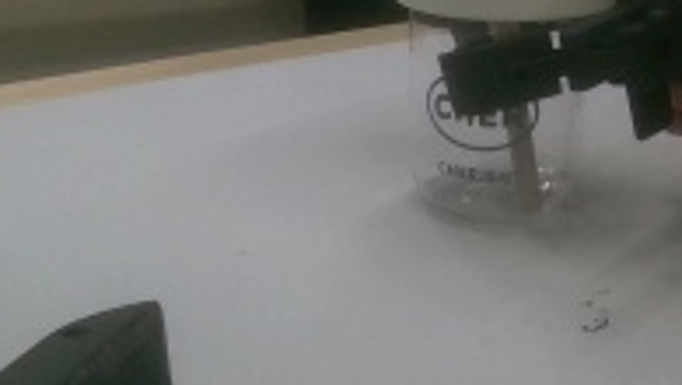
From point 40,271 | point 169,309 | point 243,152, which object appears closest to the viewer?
point 169,309

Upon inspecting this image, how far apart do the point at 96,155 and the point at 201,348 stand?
0.526 feet

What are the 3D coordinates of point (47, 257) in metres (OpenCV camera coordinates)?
(-0.102, 0.024, 0.280)

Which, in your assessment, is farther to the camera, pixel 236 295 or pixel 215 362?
pixel 236 295

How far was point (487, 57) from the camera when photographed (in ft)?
0.870

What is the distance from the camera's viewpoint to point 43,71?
1.614 metres

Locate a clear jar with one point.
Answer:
(501, 127)

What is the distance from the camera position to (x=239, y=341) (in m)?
0.234

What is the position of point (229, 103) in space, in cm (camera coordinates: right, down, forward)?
(-5.9, -4.7, 43.1)

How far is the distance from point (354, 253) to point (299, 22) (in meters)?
1.745

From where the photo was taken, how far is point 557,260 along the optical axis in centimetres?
28.4

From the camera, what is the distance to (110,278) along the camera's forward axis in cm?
26.7

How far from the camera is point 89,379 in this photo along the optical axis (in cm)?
7.5

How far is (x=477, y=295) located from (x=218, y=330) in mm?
89

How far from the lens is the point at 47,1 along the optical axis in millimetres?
1567

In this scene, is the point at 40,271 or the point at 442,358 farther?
the point at 40,271

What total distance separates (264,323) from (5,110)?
0.771 ft

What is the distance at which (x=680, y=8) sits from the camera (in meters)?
0.240
